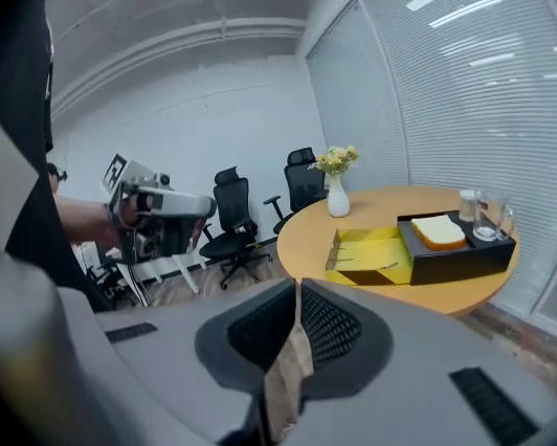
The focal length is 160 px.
Input: Quick sanity check: the box seen at column 374, row 250 more than 200 millimetres out from the camera? Return a boolean.
Output: True
Input: So how far away from us is pixel column 192, row 224 in this picture?
Output: Around 221 millimetres
Input: Estimate depth: pixel column 391, row 157.
Output: Around 973 millimetres
Input: How far off is pixel column 379, row 79 from whoever took this picture?
Output: Around 725 millimetres
Input: Work out how far pixel column 398, row 270 is from the camera's viewpoint.
Output: Around 274 millimetres
Input: So which is further, pixel column 201, row 116 or pixel column 341, row 68?
Output: Pixel column 201, row 116
Input: Report the depth value at pixel column 420, row 84.
Output: Around 493 millimetres
Input: Roughly how far is the box seen at column 374, row 250 from pixel column 341, row 68 in the actual scene?
Output: Around 1661 millimetres
